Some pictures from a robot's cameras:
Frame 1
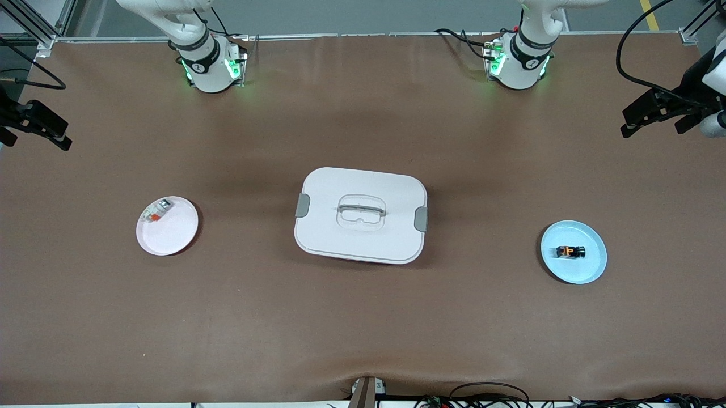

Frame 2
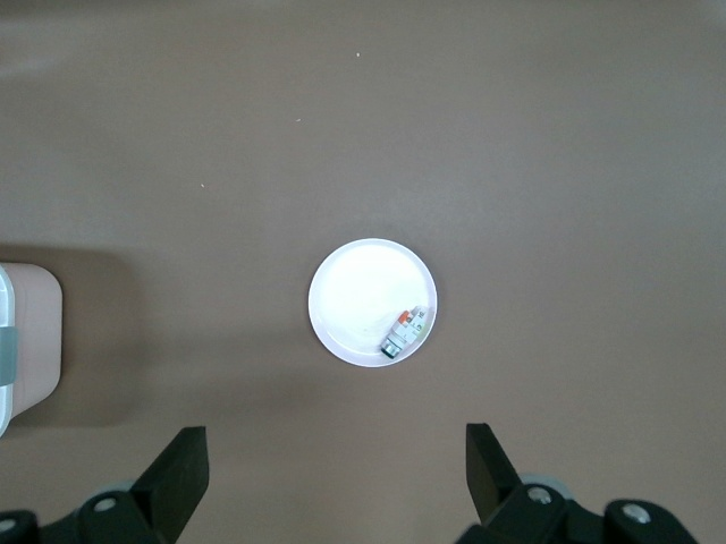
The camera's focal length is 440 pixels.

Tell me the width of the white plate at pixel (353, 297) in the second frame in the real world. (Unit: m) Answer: 0.186 meters
